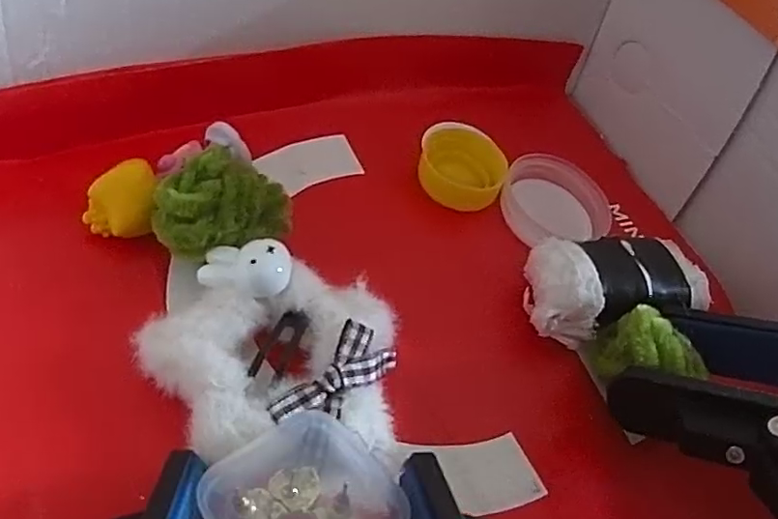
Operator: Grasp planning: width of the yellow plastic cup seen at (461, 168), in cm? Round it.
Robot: Around 3 centimeters across.
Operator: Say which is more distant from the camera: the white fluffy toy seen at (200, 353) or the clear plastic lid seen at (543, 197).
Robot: The clear plastic lid is the more distant one.
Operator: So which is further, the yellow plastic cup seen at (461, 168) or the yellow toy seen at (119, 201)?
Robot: The farther one is the yellow plastic cup.
